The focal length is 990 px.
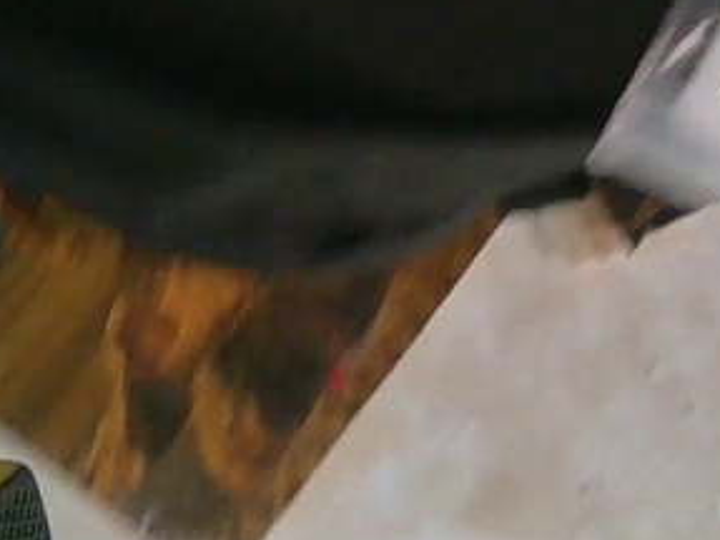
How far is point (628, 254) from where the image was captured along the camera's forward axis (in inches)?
13.78

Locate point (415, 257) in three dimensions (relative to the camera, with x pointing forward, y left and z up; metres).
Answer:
(0.305, -0.017, 0.004)

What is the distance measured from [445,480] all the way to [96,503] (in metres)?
0.108

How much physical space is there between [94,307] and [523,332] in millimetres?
140

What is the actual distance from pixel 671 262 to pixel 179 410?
0.182m

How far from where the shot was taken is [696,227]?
1.182 feet

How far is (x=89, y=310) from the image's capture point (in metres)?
0.281

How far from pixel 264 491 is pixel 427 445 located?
57 mm

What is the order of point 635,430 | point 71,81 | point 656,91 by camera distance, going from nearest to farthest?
point 656,91
point 71,81
point 635,430

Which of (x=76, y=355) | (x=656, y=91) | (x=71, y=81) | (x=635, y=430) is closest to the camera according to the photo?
(x=656, y=91)

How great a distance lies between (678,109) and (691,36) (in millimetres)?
11

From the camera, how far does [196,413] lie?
11.44 inches

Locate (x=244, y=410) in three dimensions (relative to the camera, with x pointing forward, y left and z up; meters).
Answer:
(0.294, 0.033, -0.040)

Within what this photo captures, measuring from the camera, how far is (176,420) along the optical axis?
0.289m

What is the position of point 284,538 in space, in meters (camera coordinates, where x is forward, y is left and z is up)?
(0.307, 0.022, -0.079)

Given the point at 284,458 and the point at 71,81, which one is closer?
the point at 71,81

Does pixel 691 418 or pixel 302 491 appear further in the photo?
pixel 691 418

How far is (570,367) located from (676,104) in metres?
0.203

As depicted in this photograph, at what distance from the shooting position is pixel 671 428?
13.94 inches

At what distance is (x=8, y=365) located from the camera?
275 mm

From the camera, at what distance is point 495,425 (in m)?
0.331

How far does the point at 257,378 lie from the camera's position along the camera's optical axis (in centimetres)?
29.5

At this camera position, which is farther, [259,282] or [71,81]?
[259,282]
